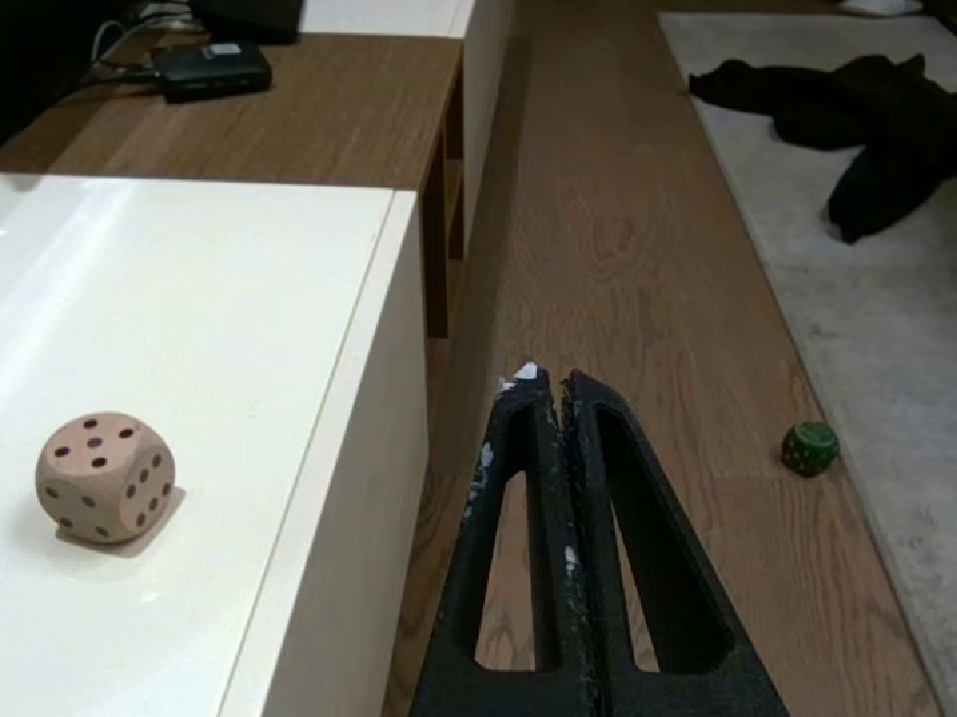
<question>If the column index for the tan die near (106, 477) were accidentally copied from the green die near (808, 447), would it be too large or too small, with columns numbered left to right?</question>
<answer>too large</answer>
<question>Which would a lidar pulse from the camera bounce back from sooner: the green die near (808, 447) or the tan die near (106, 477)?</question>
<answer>the tan die</answer>
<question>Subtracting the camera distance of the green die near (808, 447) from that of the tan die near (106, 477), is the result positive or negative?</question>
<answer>negative</answer>
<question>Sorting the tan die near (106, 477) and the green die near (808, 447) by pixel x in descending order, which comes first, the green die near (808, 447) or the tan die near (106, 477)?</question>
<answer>the green die</answer>
